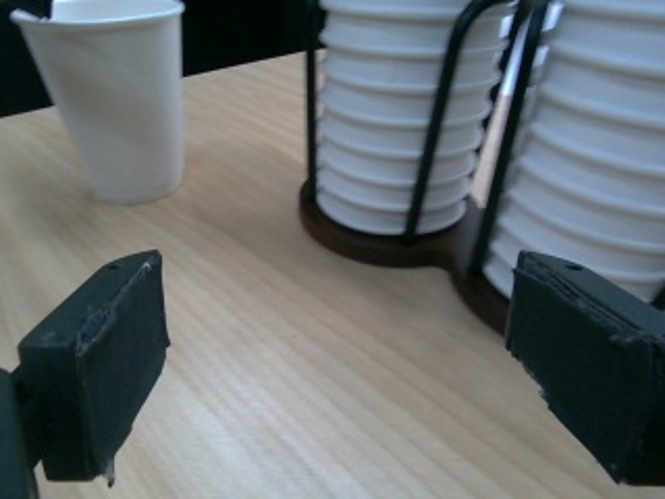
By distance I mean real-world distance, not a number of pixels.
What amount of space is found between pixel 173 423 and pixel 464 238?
16.8 cm

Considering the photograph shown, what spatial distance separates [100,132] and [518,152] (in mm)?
218

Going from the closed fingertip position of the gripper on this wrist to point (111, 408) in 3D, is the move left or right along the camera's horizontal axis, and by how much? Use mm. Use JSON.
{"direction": "left", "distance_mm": 34}

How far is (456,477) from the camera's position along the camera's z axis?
154mm

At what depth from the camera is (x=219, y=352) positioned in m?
0.190

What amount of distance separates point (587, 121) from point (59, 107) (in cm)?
25.9

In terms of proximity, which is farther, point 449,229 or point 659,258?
point 449,229

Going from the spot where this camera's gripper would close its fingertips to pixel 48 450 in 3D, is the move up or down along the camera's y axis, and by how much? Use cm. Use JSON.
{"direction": "down", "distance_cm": 2.3}

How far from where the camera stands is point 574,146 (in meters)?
0.164

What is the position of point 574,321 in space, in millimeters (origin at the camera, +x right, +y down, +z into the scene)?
(39, 12, 77)

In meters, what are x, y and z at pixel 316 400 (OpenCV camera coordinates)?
(-0.006, 0.058, 0.174)

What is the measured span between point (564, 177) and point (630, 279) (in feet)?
0.149

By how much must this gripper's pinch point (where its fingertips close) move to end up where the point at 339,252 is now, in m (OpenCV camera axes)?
(0.004, -0.005, 0.135)

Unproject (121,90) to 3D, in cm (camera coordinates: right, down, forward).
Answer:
(-11.5, -8.7, 23.6)

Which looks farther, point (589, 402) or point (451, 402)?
point (451, 402)

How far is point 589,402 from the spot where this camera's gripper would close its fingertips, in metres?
0.059

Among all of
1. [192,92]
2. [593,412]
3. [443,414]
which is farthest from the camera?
[192,92]

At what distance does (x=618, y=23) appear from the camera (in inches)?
5.68

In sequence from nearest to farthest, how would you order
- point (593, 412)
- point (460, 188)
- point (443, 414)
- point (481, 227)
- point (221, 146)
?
point (593, 412), point (443, 414), point (481, 227), point (460, 188), point (221, 146)

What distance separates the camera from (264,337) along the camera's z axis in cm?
19.8

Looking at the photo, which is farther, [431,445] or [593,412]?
[431,445]

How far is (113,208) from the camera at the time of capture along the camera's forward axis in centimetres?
27.6

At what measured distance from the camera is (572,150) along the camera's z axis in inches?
6.49

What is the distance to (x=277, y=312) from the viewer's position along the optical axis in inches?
8.29

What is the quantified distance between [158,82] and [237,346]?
0.157 metres

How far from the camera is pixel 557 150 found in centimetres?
17.1
